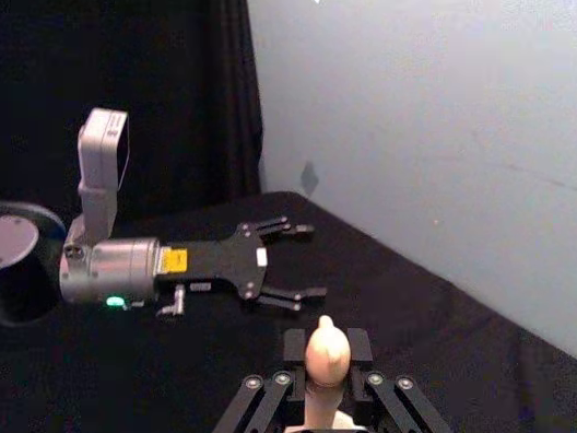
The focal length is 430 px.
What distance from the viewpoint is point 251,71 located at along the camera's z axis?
0.937 meters

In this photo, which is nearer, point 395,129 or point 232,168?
point 395,129

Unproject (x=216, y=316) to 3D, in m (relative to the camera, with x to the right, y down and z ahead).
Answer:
(-0.089, 0.124, 0.543)

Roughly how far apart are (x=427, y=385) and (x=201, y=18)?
2.688 feet

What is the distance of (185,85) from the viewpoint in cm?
92.7

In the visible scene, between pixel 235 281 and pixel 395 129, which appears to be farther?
pixel 395 129

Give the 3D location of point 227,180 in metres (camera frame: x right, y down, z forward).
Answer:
(-0.141, -0.084, 1.013)

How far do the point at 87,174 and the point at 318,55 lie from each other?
53.7 cm

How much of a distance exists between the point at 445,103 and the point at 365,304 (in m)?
0.266

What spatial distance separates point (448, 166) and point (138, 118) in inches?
25.64

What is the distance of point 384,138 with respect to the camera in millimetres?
628

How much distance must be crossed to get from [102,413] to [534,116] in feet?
1.672

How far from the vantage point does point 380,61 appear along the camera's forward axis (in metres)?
0.592

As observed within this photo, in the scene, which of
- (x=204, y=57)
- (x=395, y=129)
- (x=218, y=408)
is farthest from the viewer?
(x=204, y=57)

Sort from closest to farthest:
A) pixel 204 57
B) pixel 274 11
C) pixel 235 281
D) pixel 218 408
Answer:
pixel 235 281 < pixel 218 408 < pixel 274 11 < pixel 204 57

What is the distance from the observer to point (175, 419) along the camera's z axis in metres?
0.405

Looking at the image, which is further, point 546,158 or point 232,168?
point 232,168

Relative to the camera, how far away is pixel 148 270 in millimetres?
369

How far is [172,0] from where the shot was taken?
0.861 metres

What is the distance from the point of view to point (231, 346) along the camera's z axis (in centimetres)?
49.4

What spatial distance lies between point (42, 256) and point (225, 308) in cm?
24.7

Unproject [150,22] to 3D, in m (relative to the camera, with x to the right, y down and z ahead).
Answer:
(-0.275, -0.388, 0.856)

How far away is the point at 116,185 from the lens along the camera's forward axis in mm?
296
